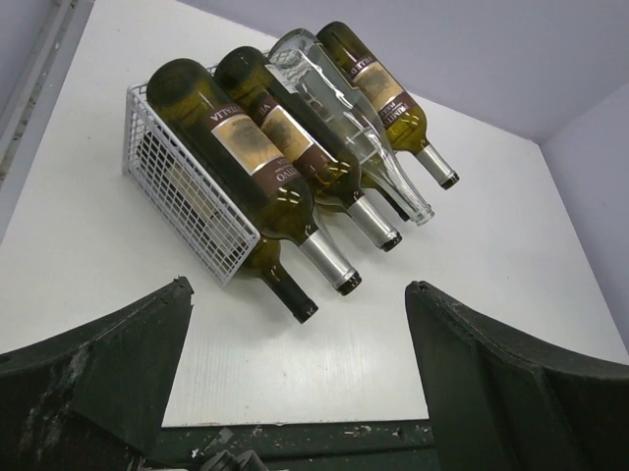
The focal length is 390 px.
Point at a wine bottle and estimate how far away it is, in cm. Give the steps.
Location: (250, 78)
Endpoints: (230, 53), (392, 246)
Span in the image = sqrt((392 - 230)**2 + (246 - 53)**2) = 252 px
Actual span ~ 28.9 cm
Depth = focal length * actual span / span in the image = 390 * 28.9 / 252 = 44.7 cm
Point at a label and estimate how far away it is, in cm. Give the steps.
Location: (278, 125)
Endpoints: (260, 105), (320, 170)
Span in the image = sqrt((320 - 260)**2 + (170 - 105)**2) = 88 px
Actual span ~ 10.0 cm
Depth = focal length * actual span / span in the image = 390 * 10.0 / 88 = 44.3 cm
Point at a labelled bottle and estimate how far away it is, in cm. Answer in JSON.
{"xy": [175, 186], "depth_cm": 42.4}
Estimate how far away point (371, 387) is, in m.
0.513
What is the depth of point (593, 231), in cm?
94.1
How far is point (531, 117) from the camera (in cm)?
101.1
